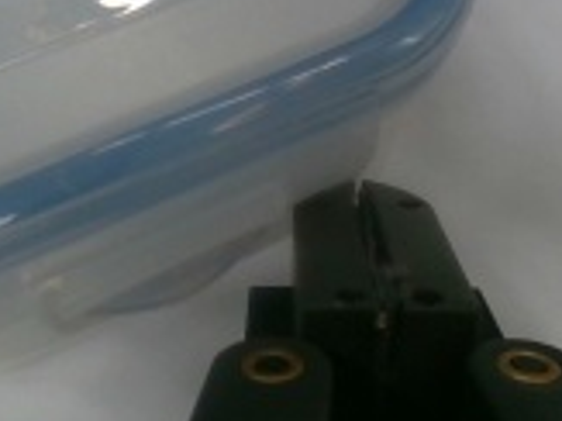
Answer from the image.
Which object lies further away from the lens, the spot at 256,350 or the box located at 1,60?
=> box located at 1,60
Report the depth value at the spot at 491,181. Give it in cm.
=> 12.7
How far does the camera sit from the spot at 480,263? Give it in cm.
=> 12.1
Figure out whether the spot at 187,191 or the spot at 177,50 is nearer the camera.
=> spot at 187,191
